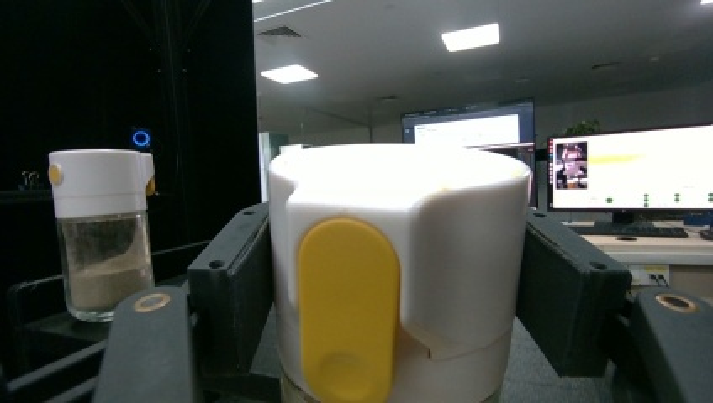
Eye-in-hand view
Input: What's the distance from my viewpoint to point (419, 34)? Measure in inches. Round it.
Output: 142 in
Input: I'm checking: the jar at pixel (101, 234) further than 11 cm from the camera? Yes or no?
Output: yes
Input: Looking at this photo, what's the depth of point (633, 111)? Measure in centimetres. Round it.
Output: 527 cm
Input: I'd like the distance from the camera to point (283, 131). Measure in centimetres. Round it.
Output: 538 cm
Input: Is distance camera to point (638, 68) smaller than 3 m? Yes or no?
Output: no
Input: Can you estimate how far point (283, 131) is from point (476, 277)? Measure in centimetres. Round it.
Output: 552 cm
